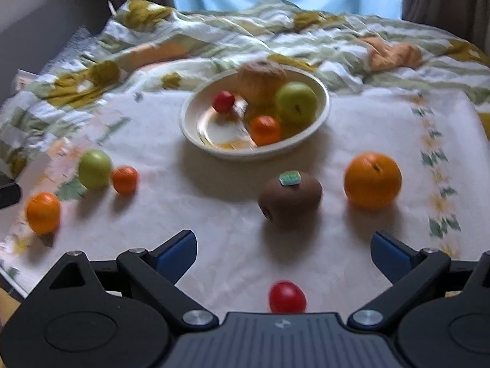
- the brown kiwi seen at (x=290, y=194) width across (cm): 4.2
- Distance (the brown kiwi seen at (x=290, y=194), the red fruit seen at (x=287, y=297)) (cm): 8.9
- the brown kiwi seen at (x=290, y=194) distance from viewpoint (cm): 25.1
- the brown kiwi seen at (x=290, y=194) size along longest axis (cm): 5.9
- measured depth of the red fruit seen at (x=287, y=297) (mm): 203
